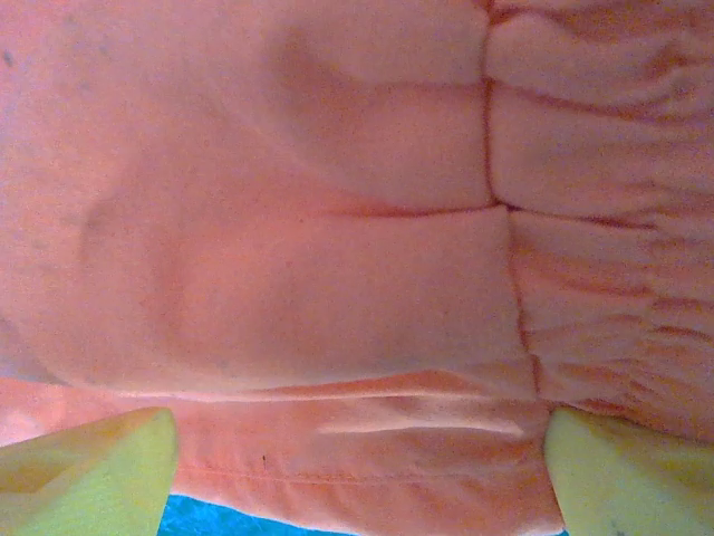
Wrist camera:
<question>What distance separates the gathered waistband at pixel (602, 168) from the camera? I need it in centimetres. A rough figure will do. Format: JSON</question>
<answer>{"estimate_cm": 7}</answer>
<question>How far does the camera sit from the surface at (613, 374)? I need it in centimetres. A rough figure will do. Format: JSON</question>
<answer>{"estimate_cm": 8}</answer>
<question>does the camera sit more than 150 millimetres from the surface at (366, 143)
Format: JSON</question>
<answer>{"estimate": false}</answer>
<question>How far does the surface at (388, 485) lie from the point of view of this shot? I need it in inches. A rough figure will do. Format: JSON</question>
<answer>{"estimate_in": 4}</answer>
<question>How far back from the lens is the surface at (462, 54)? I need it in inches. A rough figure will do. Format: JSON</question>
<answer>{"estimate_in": 3}</answer>
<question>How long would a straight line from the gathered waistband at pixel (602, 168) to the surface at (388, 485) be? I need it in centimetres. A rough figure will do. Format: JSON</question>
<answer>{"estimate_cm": 8}</answer>
